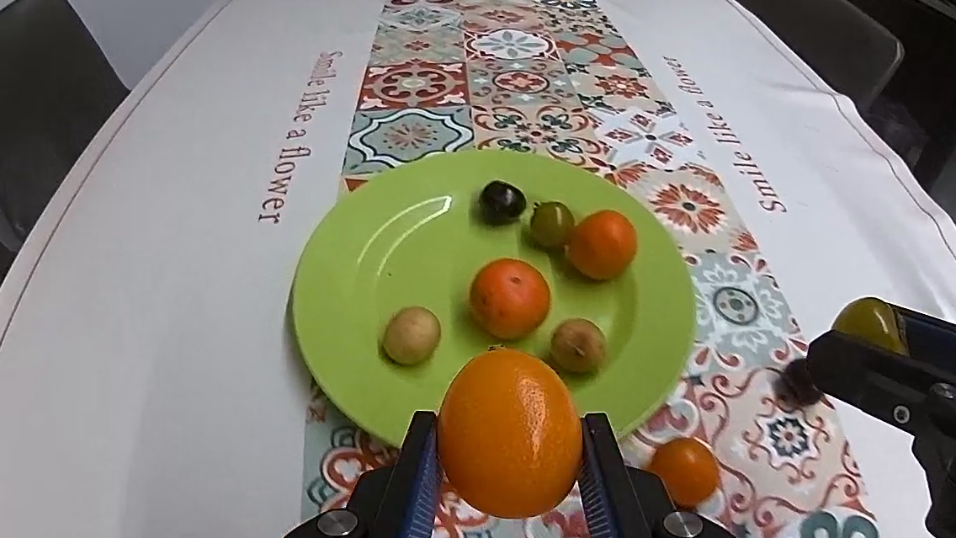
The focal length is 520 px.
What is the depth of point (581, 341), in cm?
24.4
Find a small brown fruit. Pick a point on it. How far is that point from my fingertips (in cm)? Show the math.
Where the fingertips would meet: at (508, 431), depth ≈ 13.1 cm
Small brown fruit: at (578, 341), depth ≈ 24.4 cm
Ahead = object depth − fingertip depth = 24.4 − 13.1 = 11.3 cm
Right of the fingertips ≈ 3.3 cm
Down from the fingertips ≈ -1.3 cm
Straight-line distance = √(ahead² + right² + down²) = √(11.3² + 3.3² + (-1.3)²) = 11.8 cm
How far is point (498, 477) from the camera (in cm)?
10.3
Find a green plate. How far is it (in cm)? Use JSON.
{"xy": [410, 238], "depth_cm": 31.0}
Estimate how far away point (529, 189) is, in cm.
33.5
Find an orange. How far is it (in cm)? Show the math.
Position in the image: (507, 428)
Edge pixels: (509, 348), (509, 517)
Size in the image = 517 − 348 = 169 px
Real size ≈ 3.7 cm
Depth = focal length × real size ÷ size in the image = 520 × 3.7 ÷ 169 = 11.4 cm
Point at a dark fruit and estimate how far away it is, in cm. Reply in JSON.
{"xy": [503, 205], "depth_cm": 31.1}
